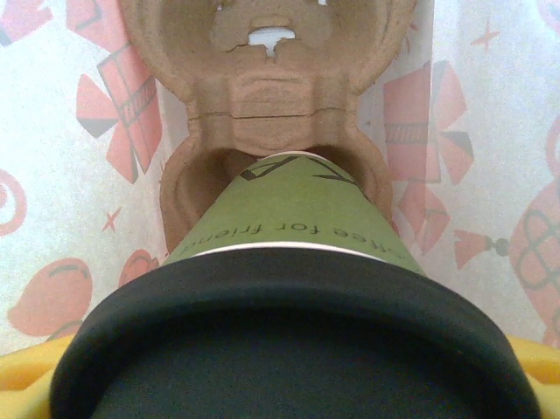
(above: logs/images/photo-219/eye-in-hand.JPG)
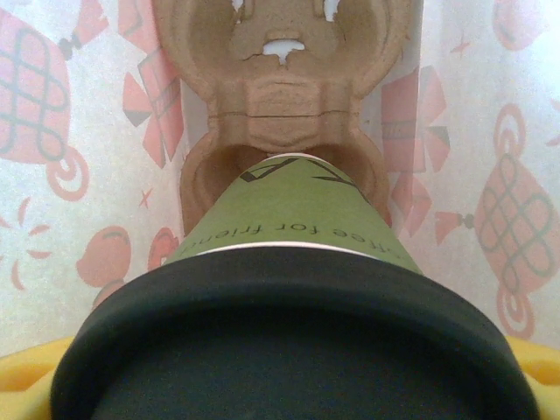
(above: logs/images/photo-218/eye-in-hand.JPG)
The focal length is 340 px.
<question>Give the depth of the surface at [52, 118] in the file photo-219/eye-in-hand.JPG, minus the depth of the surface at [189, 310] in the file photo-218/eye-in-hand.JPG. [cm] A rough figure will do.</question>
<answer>6</answer>
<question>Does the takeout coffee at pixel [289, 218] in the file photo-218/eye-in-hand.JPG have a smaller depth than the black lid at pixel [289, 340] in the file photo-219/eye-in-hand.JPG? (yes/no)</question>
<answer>no</answer>
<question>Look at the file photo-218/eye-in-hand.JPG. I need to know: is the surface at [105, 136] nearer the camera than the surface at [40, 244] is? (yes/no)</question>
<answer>no</answer>
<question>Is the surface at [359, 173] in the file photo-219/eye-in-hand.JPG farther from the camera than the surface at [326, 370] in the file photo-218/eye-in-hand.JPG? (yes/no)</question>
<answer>yes</answer>
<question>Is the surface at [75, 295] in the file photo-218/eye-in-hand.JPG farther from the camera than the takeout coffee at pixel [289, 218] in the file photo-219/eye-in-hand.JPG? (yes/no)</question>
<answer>yes</answer>
